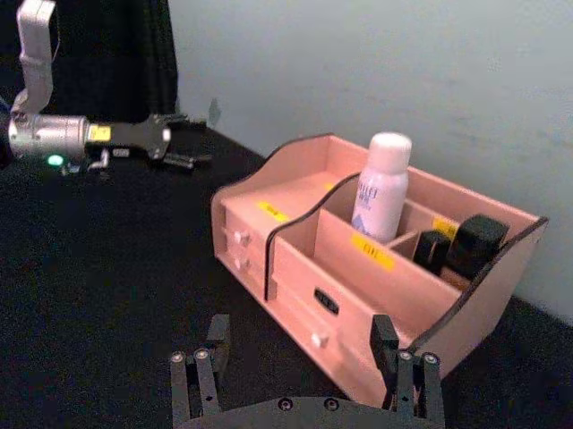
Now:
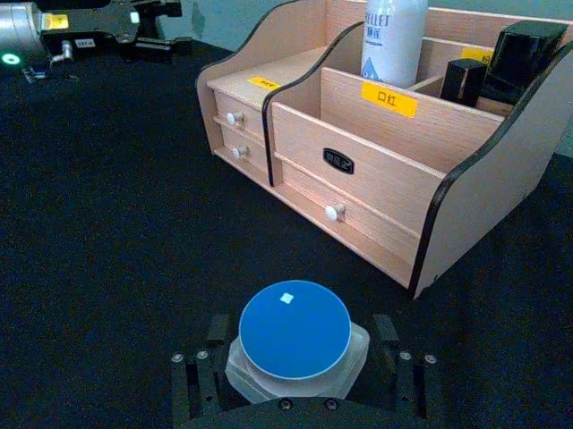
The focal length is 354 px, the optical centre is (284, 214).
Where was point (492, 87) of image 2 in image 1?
[454, 259]
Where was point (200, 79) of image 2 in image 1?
[216, 196]
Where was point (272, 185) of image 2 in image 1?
[266, 299]
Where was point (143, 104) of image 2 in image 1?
[156, 191]
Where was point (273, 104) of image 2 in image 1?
[276, 238]
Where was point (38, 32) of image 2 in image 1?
[84, 143]
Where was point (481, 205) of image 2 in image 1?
[440, 357]
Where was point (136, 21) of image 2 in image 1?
[167, 138]
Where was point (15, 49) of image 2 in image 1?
[61, 153]
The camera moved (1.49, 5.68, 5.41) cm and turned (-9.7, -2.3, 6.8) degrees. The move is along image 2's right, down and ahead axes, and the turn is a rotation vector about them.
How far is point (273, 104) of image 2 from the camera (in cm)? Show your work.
Same point in image 1: (276, 238)
Lens distortion: small
Without the rotation = (276, 238) rotated by (9.7, 2.3, -6.8) degrees = (290, 178)
Parallax in y = 178 - 104 = 74 px
Pixels from centre = 178 - 214 = -36 px
Depth = (focal length · move down - pixels from centre · move ahead) / parallax = (354 · 5.68 - (-36) · 5.41) / 74 = (2010.72 - (-194.76)) / 74 = 2205.48 / 74 = 29.8 cm
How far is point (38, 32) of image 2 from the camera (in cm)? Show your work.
Same point in image 1: (84, 143)
Lens distortion: small
Without the rotation = (84, 143) rotated by (9.7, 2.3, -6.8) degrees = (83, 105)
Parallax in y = 105 - 32 = 73 px
Pixels from centre = 105 - 214 = -109 px
Depth = (focal length · move down - pixels from centre · move ahead) / parallax = (354 · 5.68 - (-109) · 5.41) / 73 = (2010.72 - (-589.69)) / 73 = 2600.41 / 73 = 35.6 cm
